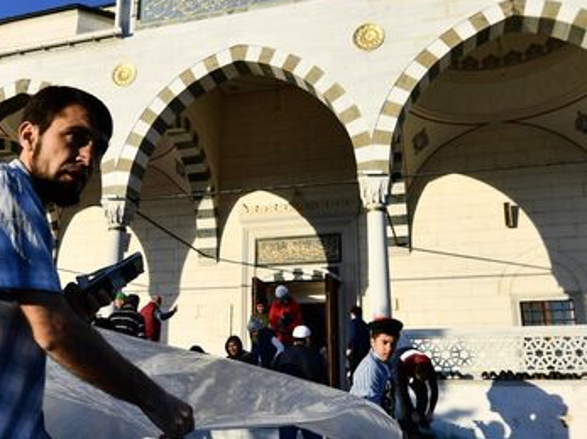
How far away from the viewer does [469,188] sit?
11485 mm

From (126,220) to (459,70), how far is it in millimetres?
6365

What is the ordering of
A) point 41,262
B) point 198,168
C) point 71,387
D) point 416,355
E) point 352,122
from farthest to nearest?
point 198,168 > point 352,122 > point 416,355 > point 71,387 > point 41,262

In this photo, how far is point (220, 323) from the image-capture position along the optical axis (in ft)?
37.5

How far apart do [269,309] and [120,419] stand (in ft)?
20.2

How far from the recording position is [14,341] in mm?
1059

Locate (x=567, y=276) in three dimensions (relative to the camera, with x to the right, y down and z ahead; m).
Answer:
(4.48, 0.97, 10.77)

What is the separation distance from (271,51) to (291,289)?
4555 mm

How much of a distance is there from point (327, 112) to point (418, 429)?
6.98m

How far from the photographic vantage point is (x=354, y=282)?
11.2 metres

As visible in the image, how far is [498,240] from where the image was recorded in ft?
36.5

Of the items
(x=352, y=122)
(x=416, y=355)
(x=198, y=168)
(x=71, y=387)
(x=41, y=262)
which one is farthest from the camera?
(x=198, y=168)

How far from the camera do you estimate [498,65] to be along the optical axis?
443 inches

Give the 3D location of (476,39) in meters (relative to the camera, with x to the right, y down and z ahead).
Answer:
(2.38, -2.37, 8.72)

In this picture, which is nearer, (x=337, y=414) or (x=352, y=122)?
(x=337, y=414)

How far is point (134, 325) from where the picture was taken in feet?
17.8

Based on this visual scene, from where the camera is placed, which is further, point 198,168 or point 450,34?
point 198,168

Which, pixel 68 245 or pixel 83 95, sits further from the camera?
pixel 68 245

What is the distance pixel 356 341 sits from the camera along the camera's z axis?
22.7 ft

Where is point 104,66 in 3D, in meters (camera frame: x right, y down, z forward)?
(-3.01, -2.41, 9.59)

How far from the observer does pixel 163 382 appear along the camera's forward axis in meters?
2.07

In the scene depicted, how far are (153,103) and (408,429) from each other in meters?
5.82

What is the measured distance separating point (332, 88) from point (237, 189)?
3.59 meters
